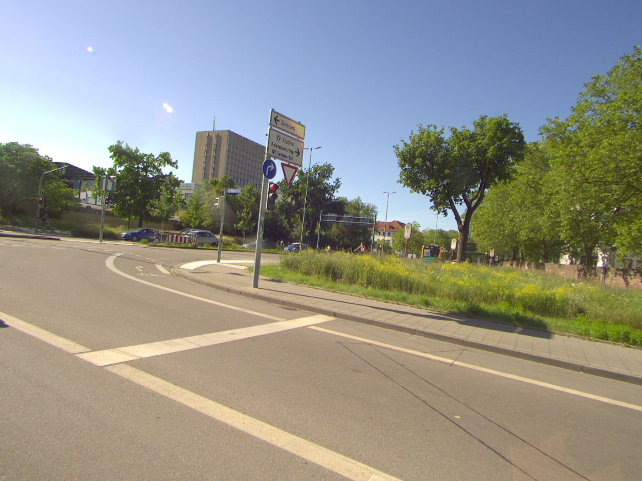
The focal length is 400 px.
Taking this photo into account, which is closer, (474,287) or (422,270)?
(474,287)

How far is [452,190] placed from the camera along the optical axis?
83.0 feet

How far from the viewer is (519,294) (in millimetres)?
11870

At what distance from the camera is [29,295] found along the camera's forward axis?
24.0ft

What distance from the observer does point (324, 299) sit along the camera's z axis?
11376 millimetres

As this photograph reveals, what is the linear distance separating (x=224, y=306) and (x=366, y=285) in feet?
21.0

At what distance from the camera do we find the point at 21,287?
25.9ft

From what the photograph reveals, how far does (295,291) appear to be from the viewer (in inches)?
490

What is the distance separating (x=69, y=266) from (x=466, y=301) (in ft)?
41.8

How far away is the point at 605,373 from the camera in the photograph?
23.5 feet

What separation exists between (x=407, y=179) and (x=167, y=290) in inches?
778

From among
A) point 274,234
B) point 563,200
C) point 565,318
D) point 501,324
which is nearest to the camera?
point 501,324

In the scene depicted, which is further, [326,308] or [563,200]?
[563,200]

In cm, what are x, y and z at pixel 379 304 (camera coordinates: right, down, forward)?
(171, 182, 1167)

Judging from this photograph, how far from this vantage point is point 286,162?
12.4 metres

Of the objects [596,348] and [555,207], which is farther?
[555,207]

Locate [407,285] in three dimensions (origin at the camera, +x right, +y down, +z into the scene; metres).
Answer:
(2.95, 1.49, 13.71)

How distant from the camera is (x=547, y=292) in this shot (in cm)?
1217

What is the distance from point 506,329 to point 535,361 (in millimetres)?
2364

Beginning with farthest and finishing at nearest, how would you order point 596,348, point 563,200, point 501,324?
point 563,200 → point 501,324 → point 596,348

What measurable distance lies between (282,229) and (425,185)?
182 feet

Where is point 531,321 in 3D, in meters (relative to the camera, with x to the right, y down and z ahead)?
(5.45, 2.04, 10.54)

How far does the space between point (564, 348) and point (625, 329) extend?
2.34 meters
